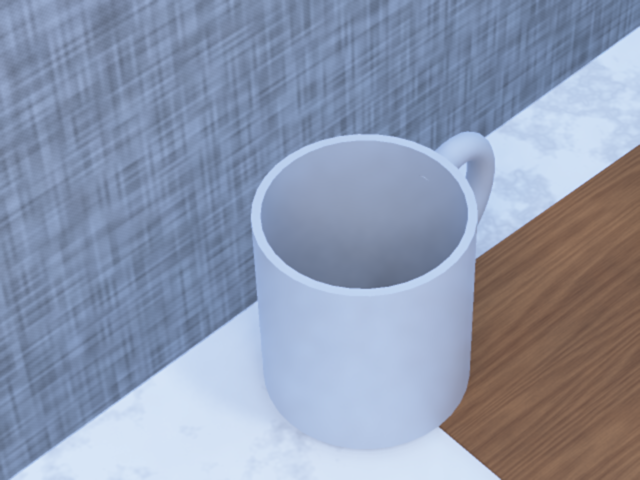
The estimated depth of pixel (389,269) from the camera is 633 mm.
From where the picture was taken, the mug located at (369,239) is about 624 mm away.
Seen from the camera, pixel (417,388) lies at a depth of 581 mm.
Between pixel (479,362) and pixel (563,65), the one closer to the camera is pixel (479,362).
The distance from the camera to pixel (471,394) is 613 mm.
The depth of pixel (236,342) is 633 mm.
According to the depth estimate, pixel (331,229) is 617 mm from the camera.
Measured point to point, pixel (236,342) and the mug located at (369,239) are 60 mm apart.
